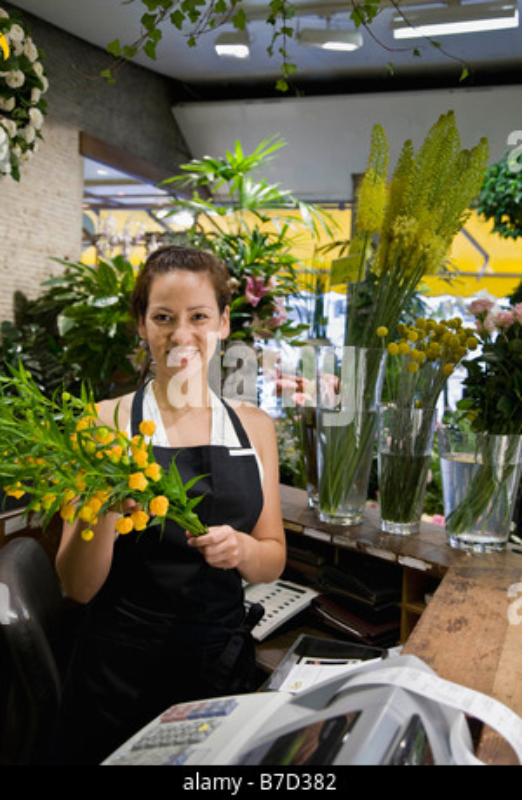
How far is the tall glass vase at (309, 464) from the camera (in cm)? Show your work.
Edge pixels: (308, 406), (310, 507)
Actual size ≈ 27.0 cm
Size in the image = sqrt((310 - 308)^2 + (507 - 406)^2) = 101 px
Focal length ≈ 670 px
Distance from the camera = focal length * actual size / size in the image = 670 * 27.0 / 101 = 179.1 cm
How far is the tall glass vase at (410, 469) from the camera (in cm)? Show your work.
Edge pixels: (407, 407), (398, 535)
Actual size ≈ 30.8 cm
Size in the image = sqrt((407 - 398)^2 + (535 - 407)^2) = 128 px
Distance from the camera = focal length * actual size / size in the image = 670 * 30.8 / 128 = 161.2 cm
